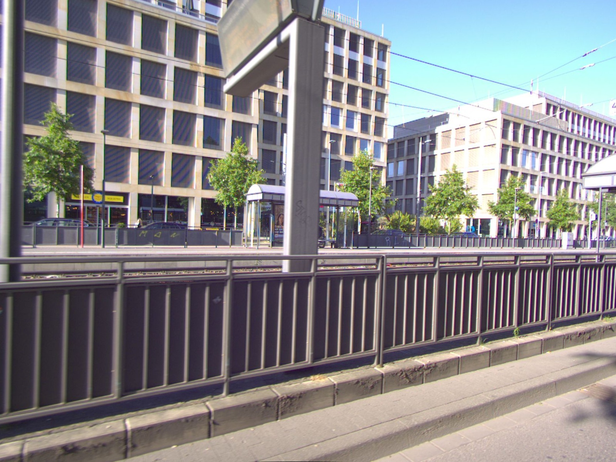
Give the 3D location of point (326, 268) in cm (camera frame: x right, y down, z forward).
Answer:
(15, 30, 308)

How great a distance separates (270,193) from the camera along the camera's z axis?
1741 centimetres

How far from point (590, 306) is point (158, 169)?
110 feet

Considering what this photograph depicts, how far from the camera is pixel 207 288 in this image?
6.04 metres

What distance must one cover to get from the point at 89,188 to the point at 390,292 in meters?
27.9

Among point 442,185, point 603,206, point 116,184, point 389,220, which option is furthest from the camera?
point 603,206

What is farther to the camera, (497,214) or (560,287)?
(497,214)

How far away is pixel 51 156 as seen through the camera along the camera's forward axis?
75.0ft

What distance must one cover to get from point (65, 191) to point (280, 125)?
27180 millimetres

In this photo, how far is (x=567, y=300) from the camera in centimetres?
523

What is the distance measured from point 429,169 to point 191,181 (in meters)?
48.4

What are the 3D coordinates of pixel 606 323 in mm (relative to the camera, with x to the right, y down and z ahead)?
(4286, 1273, 5546)

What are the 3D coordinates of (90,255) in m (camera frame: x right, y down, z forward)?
(-1.27, 0.14, 2.17)

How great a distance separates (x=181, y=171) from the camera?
3471 centimetres

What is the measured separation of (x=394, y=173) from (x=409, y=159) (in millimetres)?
4691

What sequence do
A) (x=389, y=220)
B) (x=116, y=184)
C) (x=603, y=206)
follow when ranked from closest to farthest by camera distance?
(x=116, y=184)
(x=389, y=220)
(x=603, y=206)

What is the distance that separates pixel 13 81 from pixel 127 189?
33116 mm

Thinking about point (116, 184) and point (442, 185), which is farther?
point (442, 185)

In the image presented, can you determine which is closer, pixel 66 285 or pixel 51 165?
pixel 66 285

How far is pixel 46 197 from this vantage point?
96.0 feet

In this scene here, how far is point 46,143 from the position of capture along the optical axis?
2320 cm

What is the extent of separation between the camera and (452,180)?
142 ft

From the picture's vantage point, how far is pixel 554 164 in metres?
68.3
